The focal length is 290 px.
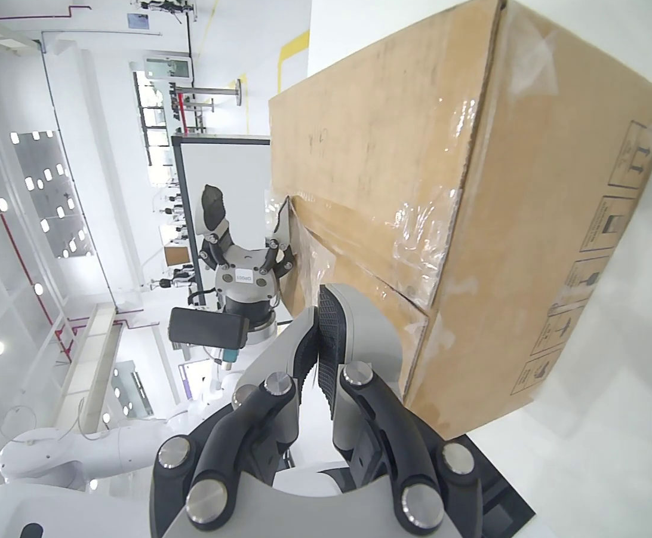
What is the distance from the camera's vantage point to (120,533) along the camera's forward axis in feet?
1.079

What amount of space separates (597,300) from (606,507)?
0.544 ft

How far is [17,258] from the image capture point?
4.388 meters

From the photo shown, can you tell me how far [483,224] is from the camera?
137 millimetres

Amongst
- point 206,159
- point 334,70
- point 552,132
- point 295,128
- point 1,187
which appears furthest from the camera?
point 1,187

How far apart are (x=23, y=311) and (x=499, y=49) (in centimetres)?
662.4

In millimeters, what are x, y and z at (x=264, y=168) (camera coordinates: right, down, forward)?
(-200, -311, 923)

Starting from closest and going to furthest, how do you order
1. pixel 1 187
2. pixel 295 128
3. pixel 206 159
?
pixel 295 128 → pixel 206 159 → pixel 1 187

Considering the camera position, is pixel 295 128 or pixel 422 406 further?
pixel 295 128

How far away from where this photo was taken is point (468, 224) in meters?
0.134

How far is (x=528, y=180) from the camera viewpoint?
13.8cm

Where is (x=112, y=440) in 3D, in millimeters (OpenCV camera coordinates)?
(-400, 322, 494)

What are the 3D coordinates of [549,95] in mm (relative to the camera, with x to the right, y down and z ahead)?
(96, -74, 124)

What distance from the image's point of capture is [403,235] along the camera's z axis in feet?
0.529

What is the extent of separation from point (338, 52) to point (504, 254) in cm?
53.4

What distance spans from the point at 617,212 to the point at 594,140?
0.068 metres

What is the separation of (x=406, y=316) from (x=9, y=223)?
669.6cm

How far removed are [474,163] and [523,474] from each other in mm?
313

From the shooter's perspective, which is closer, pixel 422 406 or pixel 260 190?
pixel 422 406

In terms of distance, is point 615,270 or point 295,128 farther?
point 295,128

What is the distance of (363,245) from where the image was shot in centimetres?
19.9

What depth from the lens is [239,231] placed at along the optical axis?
95.4 centimetres

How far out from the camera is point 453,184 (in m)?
0.129
